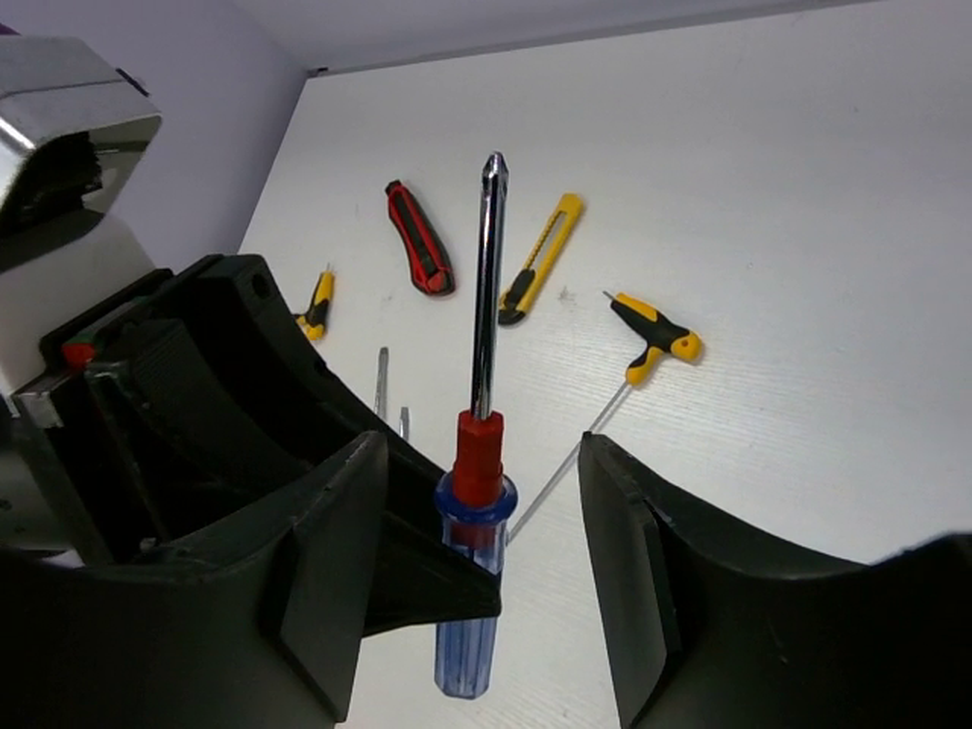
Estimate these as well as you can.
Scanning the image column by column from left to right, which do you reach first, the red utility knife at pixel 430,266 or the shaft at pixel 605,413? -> the red utility knife
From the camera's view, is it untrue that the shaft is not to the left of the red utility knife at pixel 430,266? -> no
